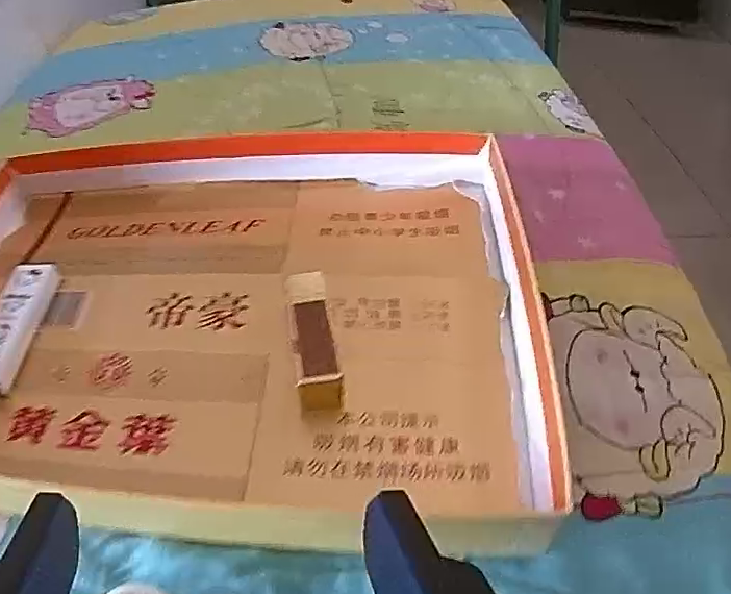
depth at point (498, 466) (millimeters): 234
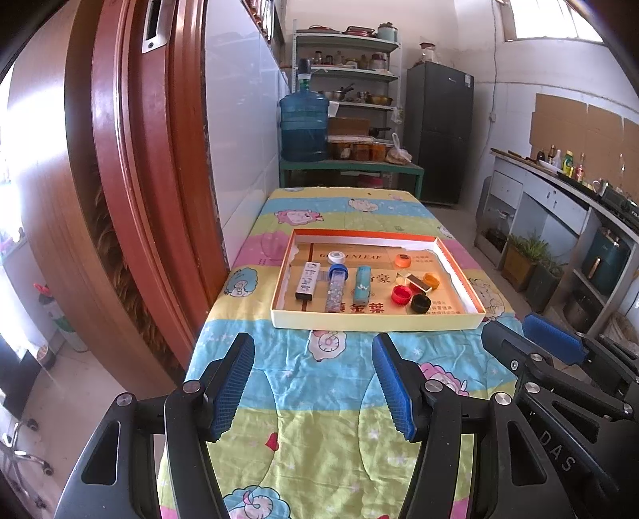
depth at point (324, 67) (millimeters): 1677
